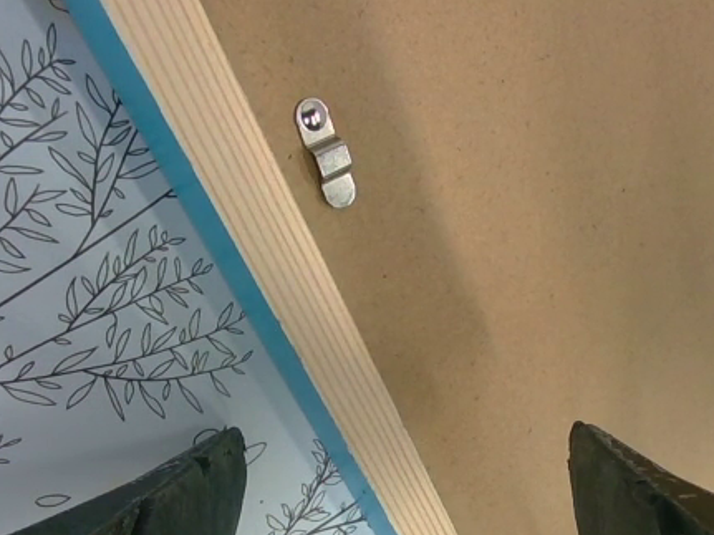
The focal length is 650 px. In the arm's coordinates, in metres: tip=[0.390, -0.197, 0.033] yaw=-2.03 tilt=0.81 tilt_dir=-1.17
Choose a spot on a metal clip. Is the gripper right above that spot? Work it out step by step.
Metal clip: pixel (332, 158)
Going straight down, the gripper lands at: (387, 436)
Offset right in the image ≈ -0.010 m
Offset up in the image ≈ 0.063 m
Image right, in the arm's axes = (cos(yaw), sin(yaw)) = (cos(-2.03), sin(-2.03)) = (-0.443, -0.896)
Image up, in the arm's axes = (-sin(yaw), cos(yaw)) = (0.896, -0.443)
Move = offset right × image right + offset up × image up = -0.010 × (-0.443, -0.896) + 0.063 × (0.896, -0.443) = (0.061, -0.019) m
New position = tip + move = (0.390, -0.197) + (0.061, -0.019) = (0.451, -0.216) m
Length of the move = √(0.061² + (-0.019)²) = 0.064 m
Lined up (within 0.02 m)? 0.064 ≥ 0.02, so no
